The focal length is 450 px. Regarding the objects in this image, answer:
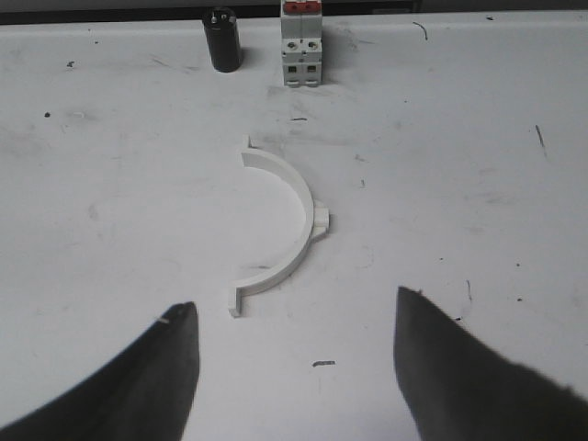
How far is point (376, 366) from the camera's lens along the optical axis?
1.013 ft

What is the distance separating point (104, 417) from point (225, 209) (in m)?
0.30

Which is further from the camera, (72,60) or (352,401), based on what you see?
(72,60)

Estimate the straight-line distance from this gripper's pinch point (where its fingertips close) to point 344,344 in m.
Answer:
0.21

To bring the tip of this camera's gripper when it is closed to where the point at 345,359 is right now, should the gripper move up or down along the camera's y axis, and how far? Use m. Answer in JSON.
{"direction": "down", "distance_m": 0.071}

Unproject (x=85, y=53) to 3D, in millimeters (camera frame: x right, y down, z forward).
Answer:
(-207, -157, 459)

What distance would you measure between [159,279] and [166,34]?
267 millimetres

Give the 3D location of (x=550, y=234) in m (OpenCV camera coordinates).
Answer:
(0.200, 0.019, 0.351)

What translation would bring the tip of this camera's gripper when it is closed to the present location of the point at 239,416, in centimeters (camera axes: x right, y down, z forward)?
(-3.7, 10.3, 18.0)

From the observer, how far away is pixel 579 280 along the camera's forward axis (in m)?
0.33

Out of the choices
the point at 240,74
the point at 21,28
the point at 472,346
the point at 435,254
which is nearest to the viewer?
the point at 472,346

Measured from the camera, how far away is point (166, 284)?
34.1 cm

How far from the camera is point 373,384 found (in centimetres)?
30.3

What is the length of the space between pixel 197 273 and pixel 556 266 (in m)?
0.27

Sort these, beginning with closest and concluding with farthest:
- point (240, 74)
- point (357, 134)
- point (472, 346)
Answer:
point (472, 346), point (357, 134), point (240, 74)

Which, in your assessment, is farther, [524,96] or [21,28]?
[21,28]

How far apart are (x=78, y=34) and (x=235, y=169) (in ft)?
0.79

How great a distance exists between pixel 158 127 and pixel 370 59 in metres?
0.21

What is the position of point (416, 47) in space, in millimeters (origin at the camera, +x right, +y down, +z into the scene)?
(124, -161, 450)

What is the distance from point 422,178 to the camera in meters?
0.38

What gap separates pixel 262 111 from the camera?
418mm

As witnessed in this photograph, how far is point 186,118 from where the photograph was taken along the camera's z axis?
0.42 meters

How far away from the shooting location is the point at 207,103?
0.42 m

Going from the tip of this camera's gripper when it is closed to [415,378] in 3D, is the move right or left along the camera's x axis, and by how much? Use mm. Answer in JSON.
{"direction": "right", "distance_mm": 25}

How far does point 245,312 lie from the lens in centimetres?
32.9

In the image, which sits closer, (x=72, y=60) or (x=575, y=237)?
(x=575, y=237)

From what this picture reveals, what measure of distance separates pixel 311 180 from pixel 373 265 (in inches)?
3.49
